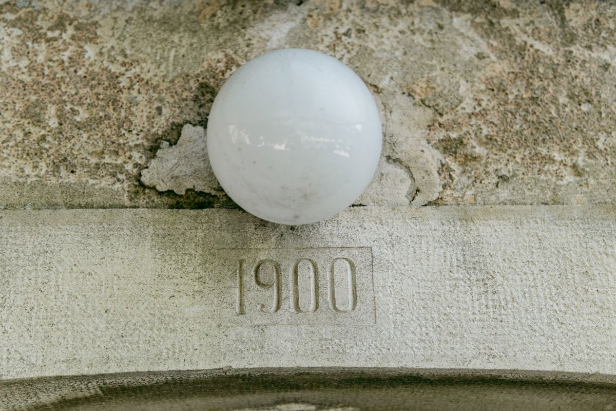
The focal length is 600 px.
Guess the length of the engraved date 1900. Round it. Roughly 19 cm.
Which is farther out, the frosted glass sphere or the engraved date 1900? The engraved date 1900.
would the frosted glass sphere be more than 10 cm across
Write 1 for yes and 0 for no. 1
